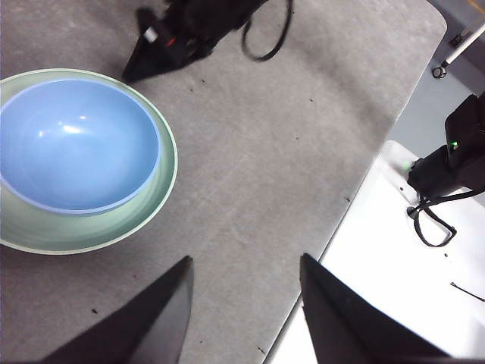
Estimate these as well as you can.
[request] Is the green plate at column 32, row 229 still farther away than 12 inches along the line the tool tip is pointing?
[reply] no
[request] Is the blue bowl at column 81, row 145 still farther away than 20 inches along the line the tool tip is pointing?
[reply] no
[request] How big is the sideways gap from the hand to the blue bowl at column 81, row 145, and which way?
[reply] left 6.4 inches
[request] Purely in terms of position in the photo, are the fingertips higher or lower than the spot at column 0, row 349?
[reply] higher
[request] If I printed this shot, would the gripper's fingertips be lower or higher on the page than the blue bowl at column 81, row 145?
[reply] lower
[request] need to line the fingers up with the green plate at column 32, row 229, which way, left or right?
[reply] left
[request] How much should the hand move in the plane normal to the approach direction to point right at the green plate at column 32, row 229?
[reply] left 6.8 inches and down 2.4 inches
